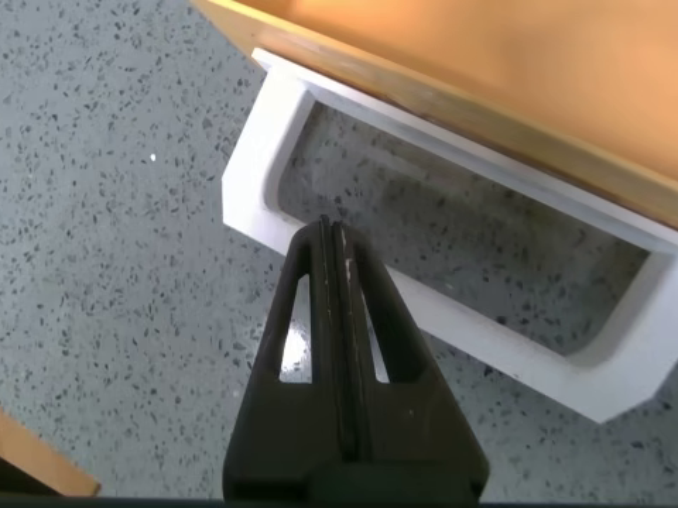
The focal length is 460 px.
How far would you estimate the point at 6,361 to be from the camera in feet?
0.682

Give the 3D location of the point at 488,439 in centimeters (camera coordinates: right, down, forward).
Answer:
(5.6, 7.1, 17.9)

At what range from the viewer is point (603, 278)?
0.565 ft

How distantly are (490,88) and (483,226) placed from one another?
49 mm

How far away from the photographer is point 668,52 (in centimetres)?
14.6

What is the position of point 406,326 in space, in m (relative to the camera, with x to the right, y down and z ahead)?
(0.012, 0.014, 0.089)

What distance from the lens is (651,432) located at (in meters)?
0.172

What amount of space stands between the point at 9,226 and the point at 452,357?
0.692 ft

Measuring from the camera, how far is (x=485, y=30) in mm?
156

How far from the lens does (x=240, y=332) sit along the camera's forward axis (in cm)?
19.1

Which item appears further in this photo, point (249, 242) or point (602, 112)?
point (249, 242)

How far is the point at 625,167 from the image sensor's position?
0.105m

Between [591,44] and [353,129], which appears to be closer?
[591,44]

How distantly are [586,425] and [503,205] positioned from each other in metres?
0.086

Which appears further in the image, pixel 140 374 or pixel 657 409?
pixel 140 374

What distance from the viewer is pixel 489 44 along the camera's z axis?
15.6 centimetres

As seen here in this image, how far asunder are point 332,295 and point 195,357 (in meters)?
0.123

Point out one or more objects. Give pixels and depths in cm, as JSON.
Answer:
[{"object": "handle", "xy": [507, 352], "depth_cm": 14.4}]
